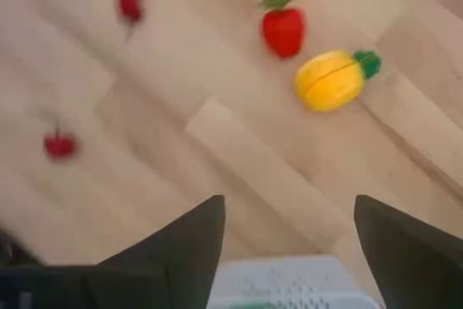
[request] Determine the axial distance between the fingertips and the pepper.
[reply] 13.5 cm.
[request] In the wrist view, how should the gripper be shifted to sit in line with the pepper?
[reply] Right: 4.2 cm, then up: 3.5 cm.
